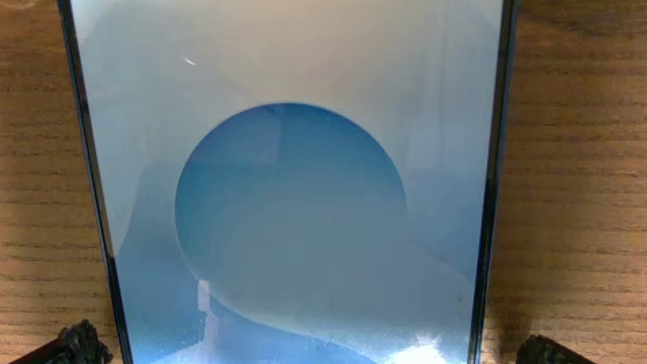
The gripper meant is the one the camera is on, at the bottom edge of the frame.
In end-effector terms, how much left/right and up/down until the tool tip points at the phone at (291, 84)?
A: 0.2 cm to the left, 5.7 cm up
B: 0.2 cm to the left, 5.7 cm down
A
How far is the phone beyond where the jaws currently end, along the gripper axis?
0.9 cm
